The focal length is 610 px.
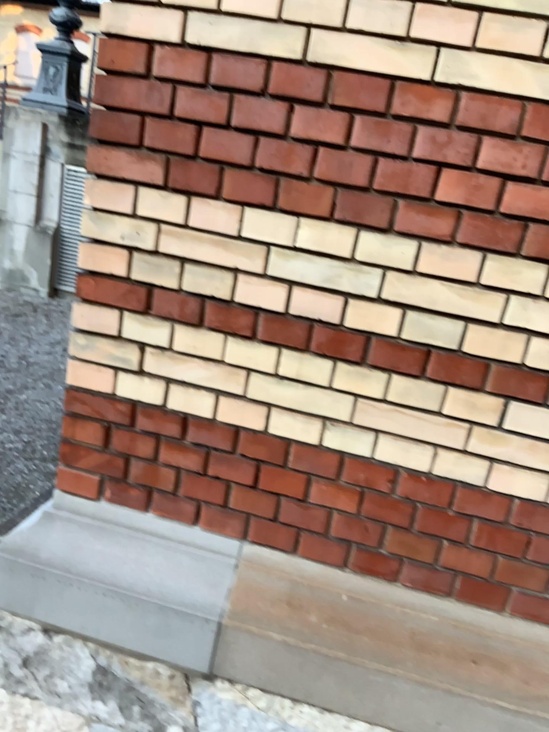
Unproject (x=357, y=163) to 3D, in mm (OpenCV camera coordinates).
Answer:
(169, -392, 1231)

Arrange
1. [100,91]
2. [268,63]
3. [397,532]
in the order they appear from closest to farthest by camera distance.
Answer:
[268,63] → [100,91] → [397,532]

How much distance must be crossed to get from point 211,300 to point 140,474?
1.58ft

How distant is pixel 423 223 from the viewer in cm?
123

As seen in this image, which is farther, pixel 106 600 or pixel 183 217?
pixel 106 600

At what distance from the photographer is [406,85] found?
3.87 ft

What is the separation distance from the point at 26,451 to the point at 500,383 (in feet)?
10.1

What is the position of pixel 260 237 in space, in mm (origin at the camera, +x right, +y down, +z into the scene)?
(-28, -257, 1306)

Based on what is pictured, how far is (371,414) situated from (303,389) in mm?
161

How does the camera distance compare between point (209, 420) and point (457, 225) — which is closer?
point (457, 225)

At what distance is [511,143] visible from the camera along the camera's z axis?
117 centimetres

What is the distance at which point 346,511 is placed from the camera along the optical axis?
1416 mm

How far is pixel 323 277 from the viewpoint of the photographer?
1298 millimetres

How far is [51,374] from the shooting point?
482 cm

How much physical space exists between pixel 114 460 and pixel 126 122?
0.79m

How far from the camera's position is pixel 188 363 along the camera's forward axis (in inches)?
55.4

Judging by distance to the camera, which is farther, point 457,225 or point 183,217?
point 183,217

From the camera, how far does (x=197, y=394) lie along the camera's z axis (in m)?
1.42

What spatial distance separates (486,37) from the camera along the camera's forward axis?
114cm

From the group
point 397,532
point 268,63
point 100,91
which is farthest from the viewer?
point 397,532

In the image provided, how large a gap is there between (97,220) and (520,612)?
130cm

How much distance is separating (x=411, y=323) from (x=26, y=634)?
1.26 m

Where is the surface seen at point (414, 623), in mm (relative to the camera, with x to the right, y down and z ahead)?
(326, 613, 1416)
